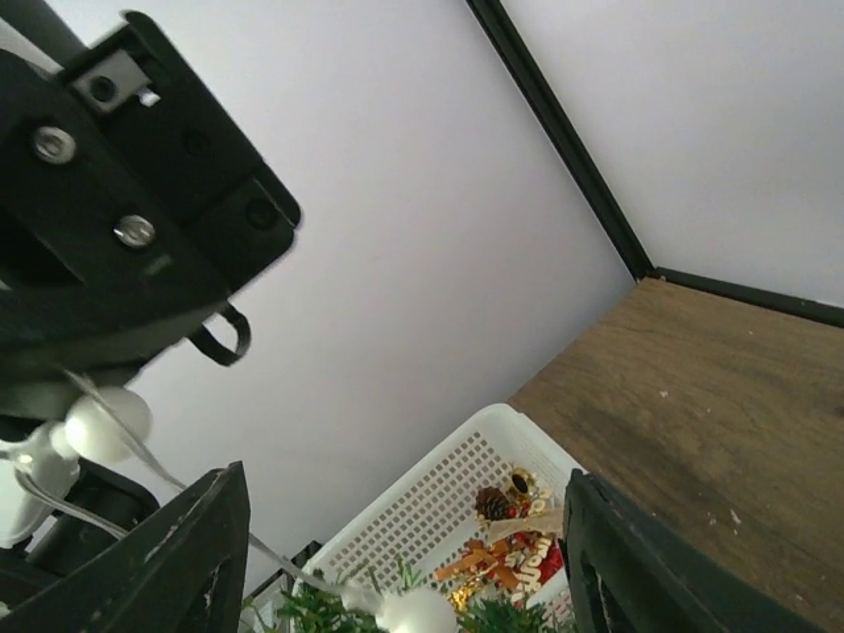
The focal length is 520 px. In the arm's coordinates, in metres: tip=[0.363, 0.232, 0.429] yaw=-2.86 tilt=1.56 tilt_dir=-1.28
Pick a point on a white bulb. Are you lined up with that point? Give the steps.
White bulb: at (92, 434)
Where the gripper would land if lowered vertically: below the image
Error right in the image ~ -0.056 m
Error up in the image ~ 0.013 m
Image right, in the arm's axes = (cos(yaw), sin(yaw)) = (cos(-2.86), sin(-2.86)) = (-0.961, -0.278)
Image up, in the arm's axes = (-sin(yaw), cos(yaw)) = (0.278, -0.961)
Move = error right * image right + error up * image up = -0.056 * (-0.961, -0.278) + 0.013 * (0.278, -0.961) = (0.057, 0.003) m
Target = tip + move = (0.363, 0.232) + (0.057, 0.003) = (0.420, 0.235) m
Length of the move = sqrt(0.057**2 + 0.003**2) = 0.057 m
Lined up (within 0.02 m)? 0.057 >= 0.02, so no
